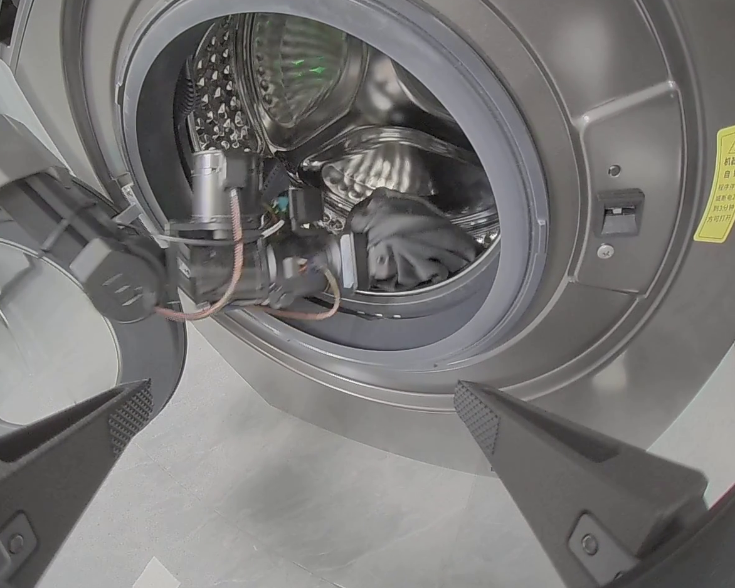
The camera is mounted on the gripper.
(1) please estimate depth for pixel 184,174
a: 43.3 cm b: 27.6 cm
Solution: b
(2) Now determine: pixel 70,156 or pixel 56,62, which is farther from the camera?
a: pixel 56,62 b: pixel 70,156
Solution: b
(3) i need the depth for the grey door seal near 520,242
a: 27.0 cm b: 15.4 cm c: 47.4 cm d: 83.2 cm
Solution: b
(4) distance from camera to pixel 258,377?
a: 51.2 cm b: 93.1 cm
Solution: a
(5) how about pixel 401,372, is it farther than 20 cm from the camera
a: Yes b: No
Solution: a
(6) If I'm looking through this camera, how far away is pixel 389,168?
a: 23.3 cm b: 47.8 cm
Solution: b
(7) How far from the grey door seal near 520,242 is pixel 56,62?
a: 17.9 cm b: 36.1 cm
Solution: b
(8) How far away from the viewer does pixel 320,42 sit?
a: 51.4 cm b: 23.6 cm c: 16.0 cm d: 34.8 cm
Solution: d
